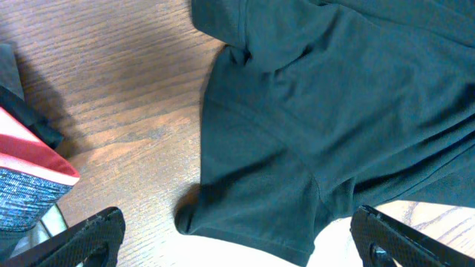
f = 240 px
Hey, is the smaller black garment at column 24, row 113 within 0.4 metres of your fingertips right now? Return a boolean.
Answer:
true
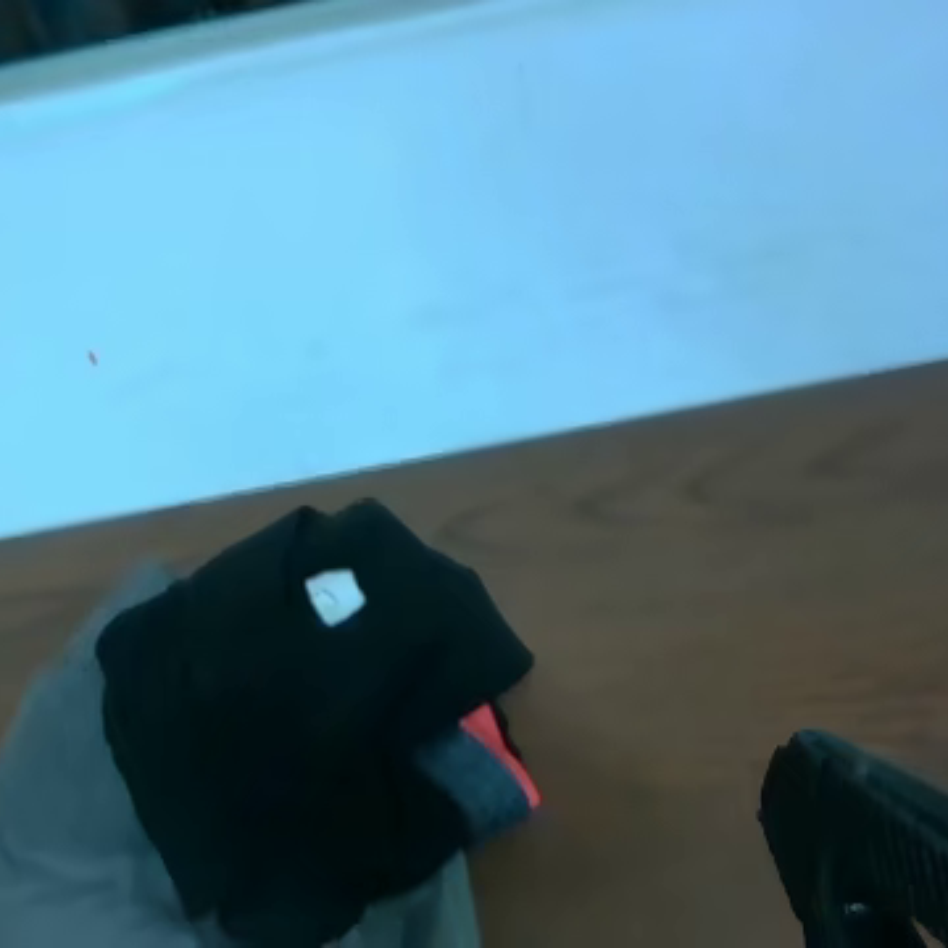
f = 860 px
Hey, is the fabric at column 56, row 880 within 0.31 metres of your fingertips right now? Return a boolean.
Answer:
false
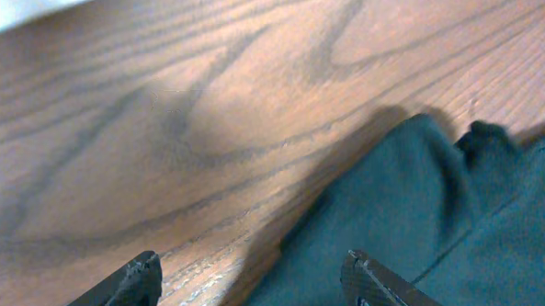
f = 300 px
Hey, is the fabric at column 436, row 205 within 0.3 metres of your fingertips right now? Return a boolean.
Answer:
true
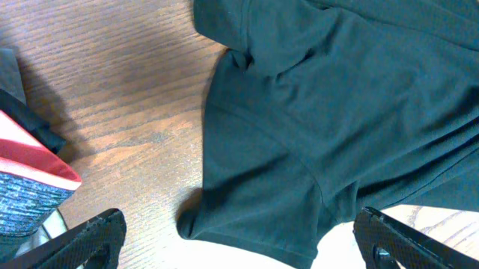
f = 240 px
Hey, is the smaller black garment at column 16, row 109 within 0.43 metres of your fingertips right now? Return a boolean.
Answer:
true
